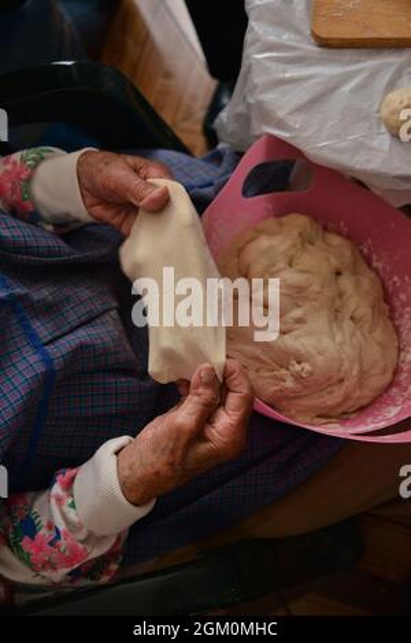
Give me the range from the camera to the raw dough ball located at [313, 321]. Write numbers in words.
forty-four inches

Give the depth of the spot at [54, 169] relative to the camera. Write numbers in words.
forty-four inches

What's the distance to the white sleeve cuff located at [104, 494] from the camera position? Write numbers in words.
forty inches

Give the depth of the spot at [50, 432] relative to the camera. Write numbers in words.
forty-three inches

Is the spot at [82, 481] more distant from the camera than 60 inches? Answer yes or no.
no

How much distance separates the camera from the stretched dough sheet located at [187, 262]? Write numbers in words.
forty inches

